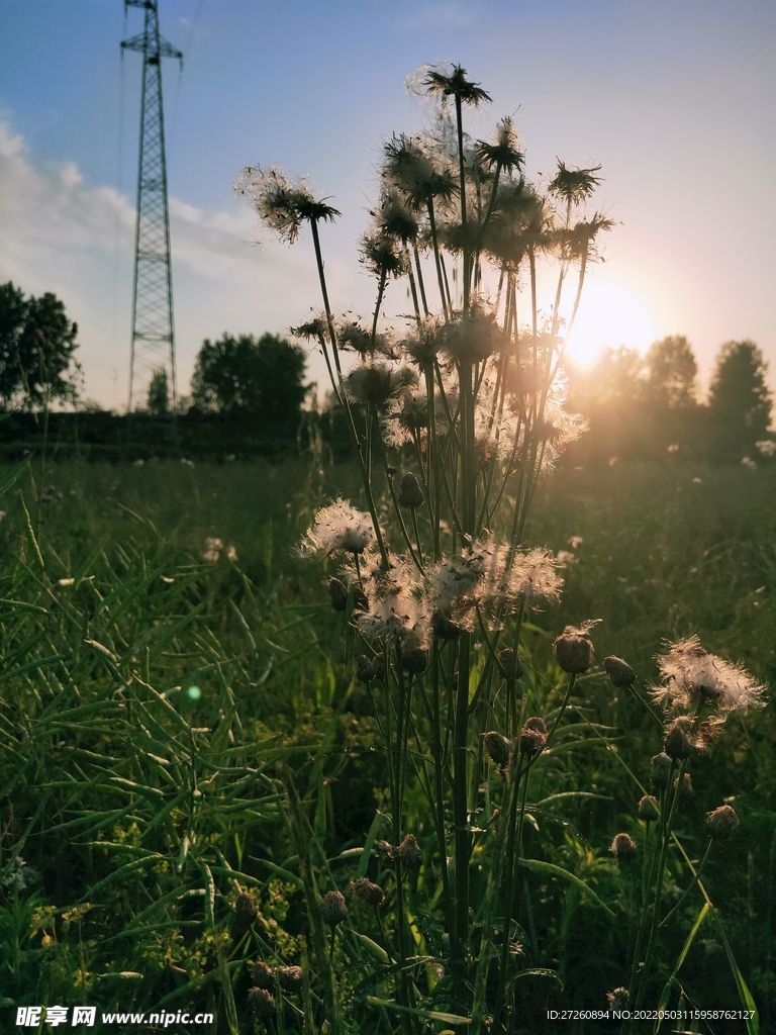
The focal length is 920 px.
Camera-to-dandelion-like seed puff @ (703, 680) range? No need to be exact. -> 33 centimeters
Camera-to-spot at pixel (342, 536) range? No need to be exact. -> 33 centimeters
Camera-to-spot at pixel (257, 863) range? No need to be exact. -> 36 centimeters
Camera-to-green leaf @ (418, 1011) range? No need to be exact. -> 32 centimeters
